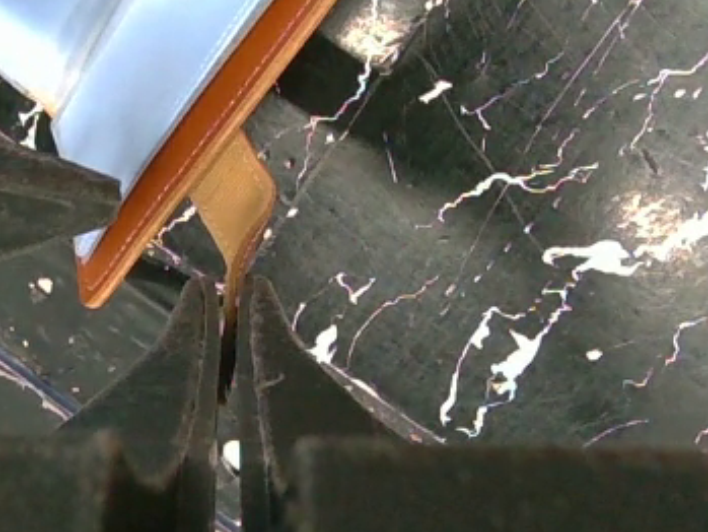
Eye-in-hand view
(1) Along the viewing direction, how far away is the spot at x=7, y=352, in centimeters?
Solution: Around 28.6 cm.
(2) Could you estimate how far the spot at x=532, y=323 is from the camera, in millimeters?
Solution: About 236 mm.
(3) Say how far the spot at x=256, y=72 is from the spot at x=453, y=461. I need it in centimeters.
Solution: They're about 13.3 cm apart.
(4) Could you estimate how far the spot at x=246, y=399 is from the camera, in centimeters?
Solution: 9.2 cm.
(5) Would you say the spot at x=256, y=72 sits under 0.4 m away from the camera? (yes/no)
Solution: Yes
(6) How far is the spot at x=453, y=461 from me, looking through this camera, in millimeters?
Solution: Estimated at 34 mm.
